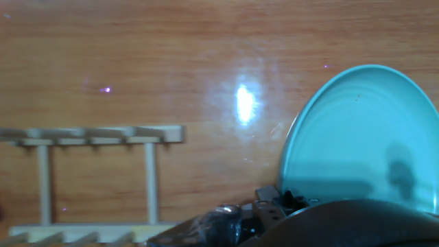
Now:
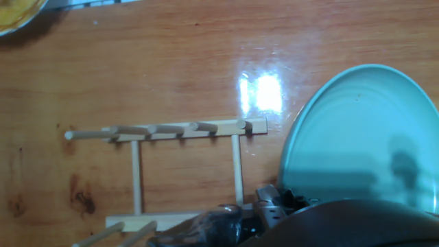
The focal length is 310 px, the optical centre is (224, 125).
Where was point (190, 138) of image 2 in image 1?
[103, 145]
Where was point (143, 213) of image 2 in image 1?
[52, 223]
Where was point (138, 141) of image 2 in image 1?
[48, 146]
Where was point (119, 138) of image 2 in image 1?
[25, 142]
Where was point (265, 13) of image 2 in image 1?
[187, 15]
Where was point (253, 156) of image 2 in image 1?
[170, 165]
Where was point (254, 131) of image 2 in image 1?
[167, 139]
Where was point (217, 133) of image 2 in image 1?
[130, 140]
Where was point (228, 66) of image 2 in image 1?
[148, 70]
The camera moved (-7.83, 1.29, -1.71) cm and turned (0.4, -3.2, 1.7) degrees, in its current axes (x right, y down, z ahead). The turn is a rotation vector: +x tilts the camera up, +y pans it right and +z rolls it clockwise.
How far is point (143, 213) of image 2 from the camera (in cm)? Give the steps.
Match in image 1: (52, 223)
Lens distortion: small
With the camera's turn undone = (52, 223) rotated by (-0.4, 3.2, -1.7) degrees = (77, 227)
Disparity in x = 77 − 143 = -66 px
Pixels from centre = 77 − 224 = -147 px
Depth = (focal length × move right − pixels from centre × move ahead) / disparity = (310 × (-7.83) − (-147) × (-1.71)) / (-66) = (-2427.3 − 251.37) / (-66) = -2678.67 / (-66) = 40.6 cm
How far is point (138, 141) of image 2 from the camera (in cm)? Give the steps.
Match in image 1: (48, 146)
Lens distortion: small
With the camera's turn undone = (48, 146) rotated by (-0.4, 3.2, -1.7) degrees = (71, 152)
Disparity in x = 71 − 138 = -67 px
Pixels from centre = 71 − 224 = -153 px
Depth = (focal length × move right − pixels from centre × move ahead) / disparity = (310 × (-7.83) − (-153) × (-1.71)) / (-67) = (-2427.3 − 261.63) / (-67) = -2688.93 / (-67) = 40.1 cm
